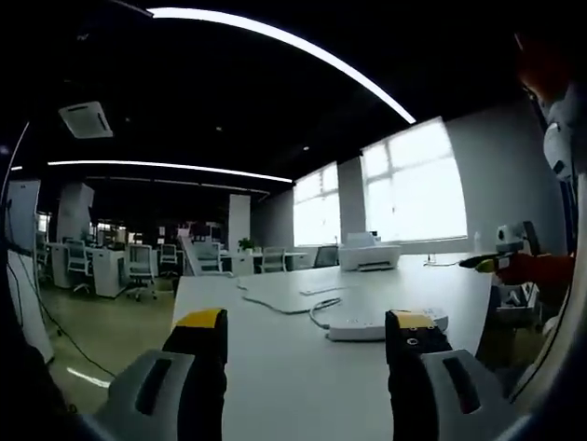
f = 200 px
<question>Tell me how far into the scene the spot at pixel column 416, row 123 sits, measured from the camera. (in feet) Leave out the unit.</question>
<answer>7.7</answer>
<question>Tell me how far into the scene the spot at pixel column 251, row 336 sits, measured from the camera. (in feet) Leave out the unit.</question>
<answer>1.1</answer>
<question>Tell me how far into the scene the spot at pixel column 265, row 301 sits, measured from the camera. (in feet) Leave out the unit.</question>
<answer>2.0</answer>
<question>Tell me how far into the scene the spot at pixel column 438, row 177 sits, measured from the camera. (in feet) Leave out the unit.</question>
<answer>7.1</answer>
